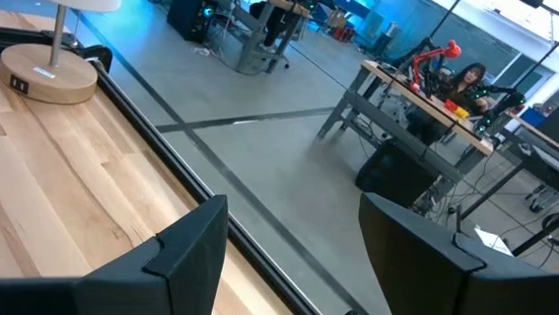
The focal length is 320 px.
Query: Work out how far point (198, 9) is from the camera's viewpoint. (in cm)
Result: approx. 333.6 centimeters
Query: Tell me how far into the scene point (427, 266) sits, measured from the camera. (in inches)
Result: approx. 2.8 inches
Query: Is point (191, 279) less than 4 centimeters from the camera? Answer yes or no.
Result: no
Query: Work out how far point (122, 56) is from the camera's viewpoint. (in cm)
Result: approx. 256.3 centimeters
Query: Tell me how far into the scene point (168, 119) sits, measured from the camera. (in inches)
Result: approx. 87.0 inches
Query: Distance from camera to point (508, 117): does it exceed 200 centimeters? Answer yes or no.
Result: yes
